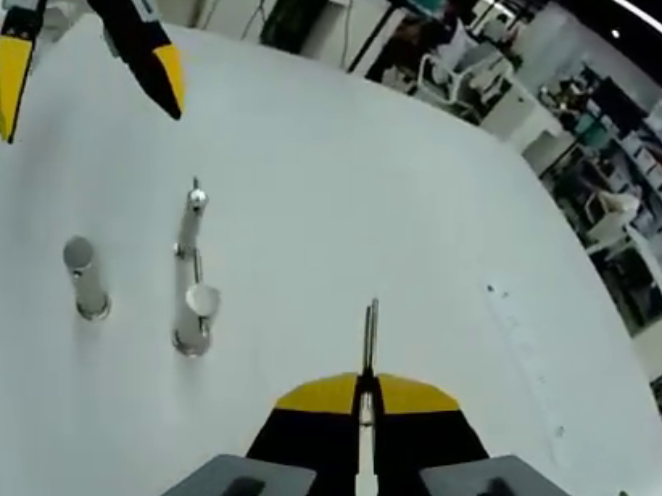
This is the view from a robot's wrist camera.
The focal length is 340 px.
- In this image, is the spot at (273,274) over 57 cm away from the camera? (yes/no)
- No.
- What's the distance from my viewpoint to the spot at (582,100)?
- 301.3 cm.
- Which has the larger distance to the camera, the spot at (422,318) or the spot at (530,327)?
- The spot at (530,327).
- Given the spot at (203,300) and the spot at (484,100), return the one farther from the camera.
- The spot at (484,100).
- From the camera's point of view, is the spot at (434,84) more than 90 cm away? (yes/no)
- Yes.
